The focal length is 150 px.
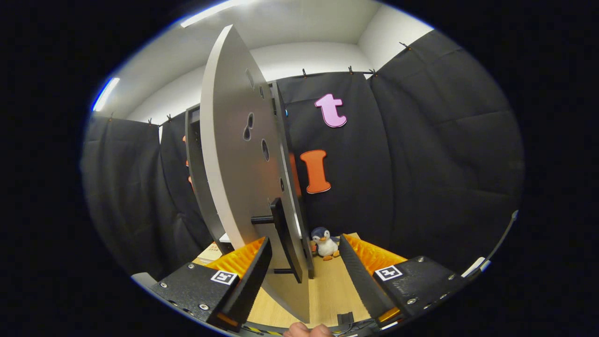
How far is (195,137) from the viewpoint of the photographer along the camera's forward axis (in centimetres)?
48.8

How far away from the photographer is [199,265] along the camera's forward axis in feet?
0.22

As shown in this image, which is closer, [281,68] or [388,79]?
[388,79]

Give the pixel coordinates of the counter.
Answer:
[327, 290]

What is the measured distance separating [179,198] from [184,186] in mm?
131

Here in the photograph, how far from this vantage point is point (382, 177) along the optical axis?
3.065ft

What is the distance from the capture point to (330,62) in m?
1.00

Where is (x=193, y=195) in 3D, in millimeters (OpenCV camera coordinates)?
(-831, 182, 930)

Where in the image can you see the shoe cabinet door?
(234, 178)

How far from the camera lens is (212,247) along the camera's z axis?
0.70 meters

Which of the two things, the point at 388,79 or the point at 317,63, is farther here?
the point at 317,63

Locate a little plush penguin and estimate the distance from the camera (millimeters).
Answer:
[324, 243], 766 millimeters

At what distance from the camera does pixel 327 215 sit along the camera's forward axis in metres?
1.01

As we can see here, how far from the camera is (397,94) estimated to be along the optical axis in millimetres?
754

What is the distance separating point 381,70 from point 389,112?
415 mm

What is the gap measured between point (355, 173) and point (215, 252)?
1013 mm

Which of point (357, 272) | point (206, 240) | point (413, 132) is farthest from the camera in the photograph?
point (206, 240)

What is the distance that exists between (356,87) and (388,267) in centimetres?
118.6

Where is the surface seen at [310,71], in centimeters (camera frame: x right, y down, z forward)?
(5.7, -99.6, 100.6)

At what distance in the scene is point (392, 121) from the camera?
875 millimetres
